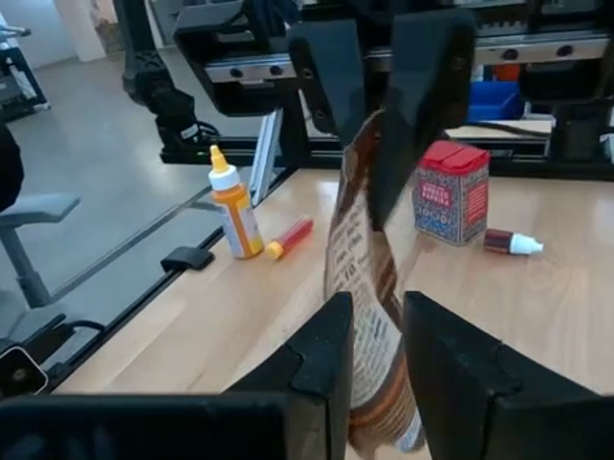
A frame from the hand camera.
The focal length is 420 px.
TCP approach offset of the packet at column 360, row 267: 3.1 centimetres.
